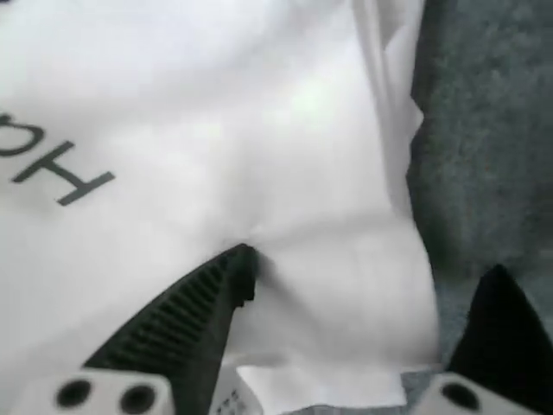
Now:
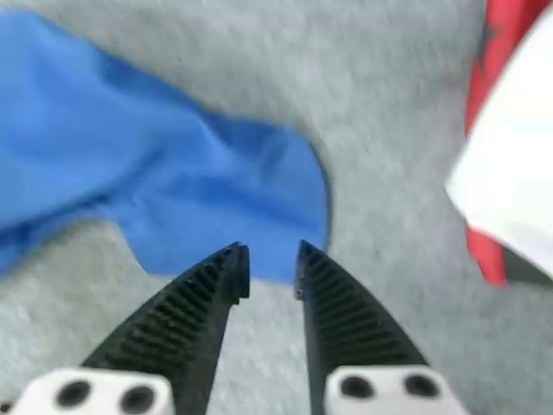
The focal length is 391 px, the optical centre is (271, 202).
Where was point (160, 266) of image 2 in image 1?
hidden
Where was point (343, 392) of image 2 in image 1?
on the gripper
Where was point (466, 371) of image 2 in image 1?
out of view
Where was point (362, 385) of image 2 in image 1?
on the gripper
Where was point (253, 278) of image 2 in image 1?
[318, 368]
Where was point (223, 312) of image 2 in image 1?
on the gripper
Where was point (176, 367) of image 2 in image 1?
on the gripper
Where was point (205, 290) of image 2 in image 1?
on the gripper
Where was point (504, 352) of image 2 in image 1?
out of view
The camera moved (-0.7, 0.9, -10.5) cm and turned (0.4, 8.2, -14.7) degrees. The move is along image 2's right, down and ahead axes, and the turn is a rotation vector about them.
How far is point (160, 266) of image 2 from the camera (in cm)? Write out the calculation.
In image 1: hidden, so can't triangulate
Depth by eye ≈ 23.4 cm
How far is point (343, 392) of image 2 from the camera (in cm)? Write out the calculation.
In image 1: it moves with the camera, so can't triangulate
Depth by eye ≈ 7.5 cm
